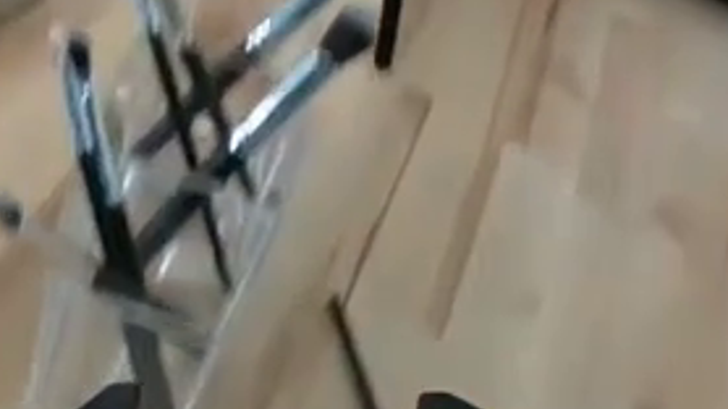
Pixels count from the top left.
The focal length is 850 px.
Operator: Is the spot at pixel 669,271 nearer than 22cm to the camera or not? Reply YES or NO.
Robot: NO
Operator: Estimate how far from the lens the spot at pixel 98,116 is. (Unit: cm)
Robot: The camera is 25.2cm from the spot at pixel 98,116.
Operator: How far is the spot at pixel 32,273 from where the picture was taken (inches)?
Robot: About 12.3in.
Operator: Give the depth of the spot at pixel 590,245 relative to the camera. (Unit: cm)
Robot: Approximately 45.1cm.
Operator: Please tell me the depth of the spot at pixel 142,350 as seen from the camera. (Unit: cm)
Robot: The camera is 26.9cm from the spot at pixel 142,350.
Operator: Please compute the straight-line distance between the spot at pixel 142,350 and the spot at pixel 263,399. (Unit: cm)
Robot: Best guess: 6.4cm.
